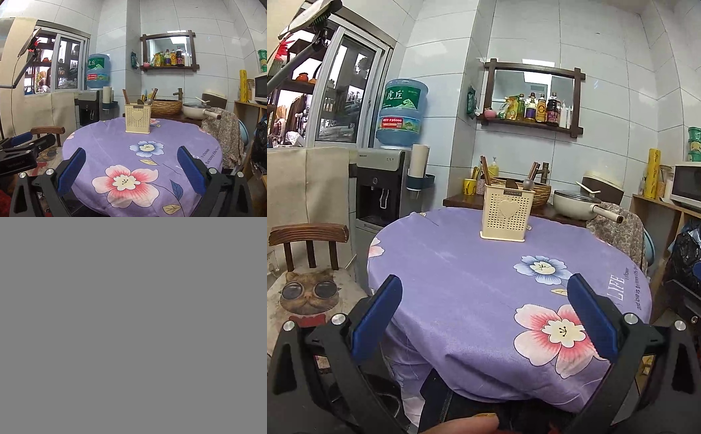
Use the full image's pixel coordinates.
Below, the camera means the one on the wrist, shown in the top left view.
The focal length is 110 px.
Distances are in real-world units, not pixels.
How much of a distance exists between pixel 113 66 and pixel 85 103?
541 millimetres

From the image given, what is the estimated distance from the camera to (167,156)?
352 millimetres

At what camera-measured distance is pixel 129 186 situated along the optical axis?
0.219 metres

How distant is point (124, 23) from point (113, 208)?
1.600 metres

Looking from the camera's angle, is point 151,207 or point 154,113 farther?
point 154,113

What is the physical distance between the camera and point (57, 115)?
3.277ft

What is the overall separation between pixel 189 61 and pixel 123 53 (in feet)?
2.582

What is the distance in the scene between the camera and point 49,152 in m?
0.489

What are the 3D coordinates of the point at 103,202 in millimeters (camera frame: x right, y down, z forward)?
(-68, 212, 188)

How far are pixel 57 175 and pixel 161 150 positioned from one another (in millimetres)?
392

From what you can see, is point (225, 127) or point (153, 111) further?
point (153, 111)

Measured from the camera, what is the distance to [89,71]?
1126mm

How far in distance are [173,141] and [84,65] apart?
52.72 inches

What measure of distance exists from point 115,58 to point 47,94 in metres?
0.851

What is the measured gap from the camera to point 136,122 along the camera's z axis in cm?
59.7

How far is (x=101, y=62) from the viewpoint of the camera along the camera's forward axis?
1.120 metres

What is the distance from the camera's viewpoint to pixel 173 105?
3.344 ft

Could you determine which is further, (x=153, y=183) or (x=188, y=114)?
(x=188, y=114)

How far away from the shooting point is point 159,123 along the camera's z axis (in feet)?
2.530

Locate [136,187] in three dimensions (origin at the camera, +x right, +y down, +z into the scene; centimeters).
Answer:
(0.7, 18.0, 21.5)

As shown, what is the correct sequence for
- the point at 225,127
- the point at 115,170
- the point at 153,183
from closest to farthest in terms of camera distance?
the point at 153,183
the point at 115,170
the point at 225,127

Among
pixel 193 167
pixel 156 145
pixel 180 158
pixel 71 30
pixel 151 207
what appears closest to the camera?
pixel 193 167

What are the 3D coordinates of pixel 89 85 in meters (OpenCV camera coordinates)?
(-0.480, -0.252, 1.181)
